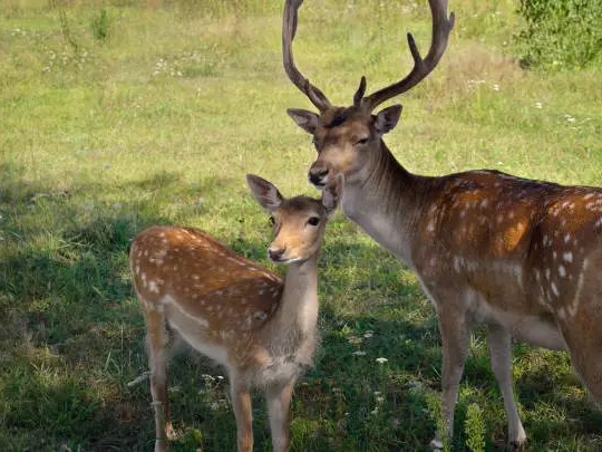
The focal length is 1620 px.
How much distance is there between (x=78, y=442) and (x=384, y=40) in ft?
76.0

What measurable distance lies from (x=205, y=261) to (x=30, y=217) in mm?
5827

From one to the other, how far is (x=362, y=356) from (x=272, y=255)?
3.15 meters

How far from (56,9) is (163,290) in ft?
99.2

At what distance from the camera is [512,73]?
25.7m

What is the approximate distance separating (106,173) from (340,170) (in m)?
8.77

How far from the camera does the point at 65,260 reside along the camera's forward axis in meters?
12.8

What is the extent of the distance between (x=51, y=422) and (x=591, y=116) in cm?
1433

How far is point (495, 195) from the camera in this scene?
817 centimetres

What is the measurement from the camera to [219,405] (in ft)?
29.5

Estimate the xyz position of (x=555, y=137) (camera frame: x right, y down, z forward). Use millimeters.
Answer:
(3143, -1087, 20014)

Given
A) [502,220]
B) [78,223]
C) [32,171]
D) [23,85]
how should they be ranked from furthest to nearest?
1. [23,85]
2. [32,171]
3. [78,223]
4. [502,220]

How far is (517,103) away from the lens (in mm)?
23186

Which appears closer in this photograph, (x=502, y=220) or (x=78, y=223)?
(x=502, y=220)

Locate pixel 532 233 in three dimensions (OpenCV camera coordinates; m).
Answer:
(1.06, 0.04, 7.41)

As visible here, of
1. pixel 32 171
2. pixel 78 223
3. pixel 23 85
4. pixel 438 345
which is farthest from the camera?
pixel 23 85

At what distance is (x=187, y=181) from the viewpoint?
17.3 meters

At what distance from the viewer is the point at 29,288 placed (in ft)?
39.0

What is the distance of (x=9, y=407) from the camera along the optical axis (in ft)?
29.1

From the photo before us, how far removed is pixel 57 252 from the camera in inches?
511

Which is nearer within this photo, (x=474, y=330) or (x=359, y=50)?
(x=474, y=330)

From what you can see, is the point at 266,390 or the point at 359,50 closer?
the point at 266,390

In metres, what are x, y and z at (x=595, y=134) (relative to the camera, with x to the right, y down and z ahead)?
(3.69, -1.14, 20.28)
